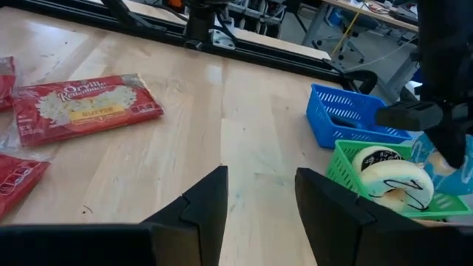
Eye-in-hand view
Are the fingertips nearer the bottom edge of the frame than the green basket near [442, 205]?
No.
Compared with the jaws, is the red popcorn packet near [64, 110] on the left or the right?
Left, that's it.
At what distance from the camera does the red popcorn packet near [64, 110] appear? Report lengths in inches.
11.3 inches.
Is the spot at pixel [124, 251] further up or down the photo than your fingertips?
In the photo, the spot at pixel [124, 251] appears further down.
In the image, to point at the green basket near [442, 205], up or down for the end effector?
In the picture, down.
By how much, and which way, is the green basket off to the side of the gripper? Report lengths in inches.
Looks like 10.4 inches to the right.
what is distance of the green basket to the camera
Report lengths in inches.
Roughly 12.6 inches.
